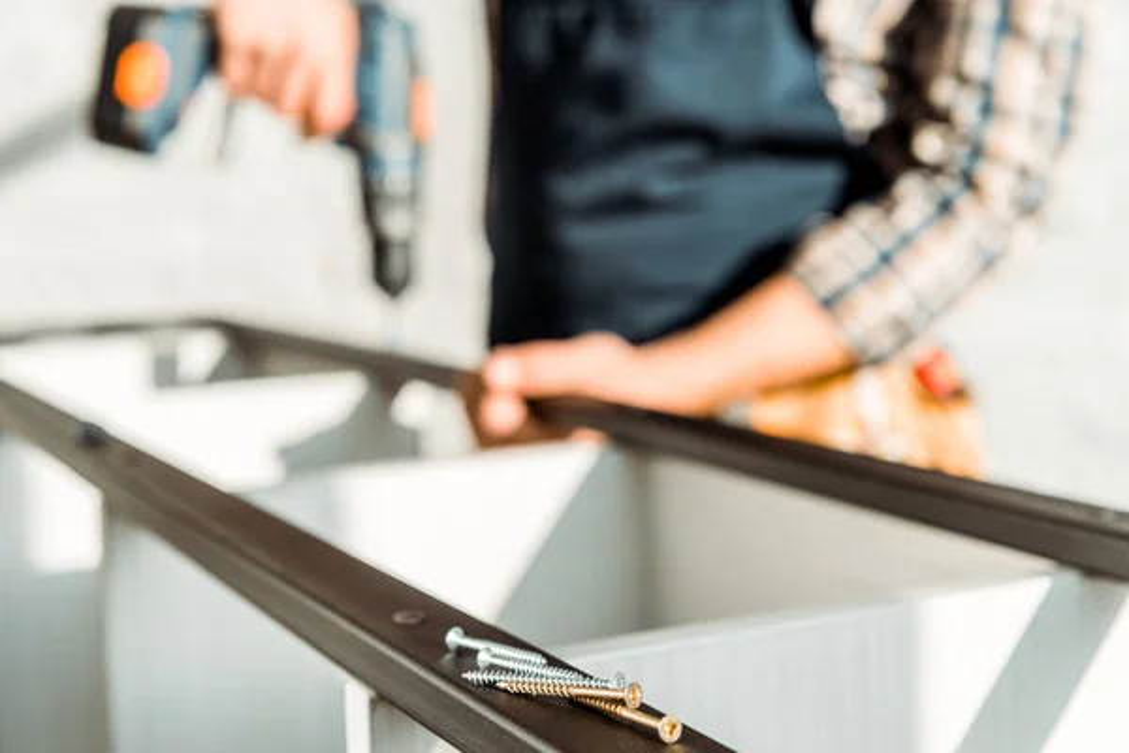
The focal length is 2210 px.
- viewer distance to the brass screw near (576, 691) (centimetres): 61.1
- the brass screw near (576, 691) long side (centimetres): 4.0
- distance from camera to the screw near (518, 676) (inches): 24.6
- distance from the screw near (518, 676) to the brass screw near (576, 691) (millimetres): 21
